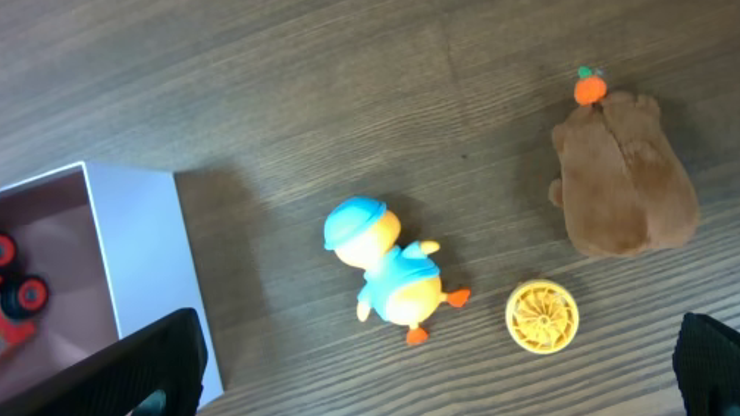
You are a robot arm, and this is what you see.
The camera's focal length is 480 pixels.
In 3D, how far are the fingertips from the brown plush toy at (621,191)?
Answer:
The brown plush toy at (621,191) is 218 millimeters away.
